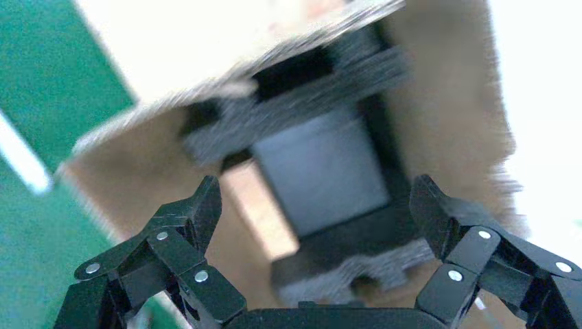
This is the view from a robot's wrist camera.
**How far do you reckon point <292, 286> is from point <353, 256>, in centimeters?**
Approx. 10.4 cm.

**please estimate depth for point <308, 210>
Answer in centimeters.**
Approx. 50.7 cm.

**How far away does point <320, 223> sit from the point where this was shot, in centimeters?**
Approx. 52.0 cm.

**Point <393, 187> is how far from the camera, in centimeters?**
Approx. 49.6 cm.

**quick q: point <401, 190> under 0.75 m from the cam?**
Yes.

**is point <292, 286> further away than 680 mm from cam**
No.

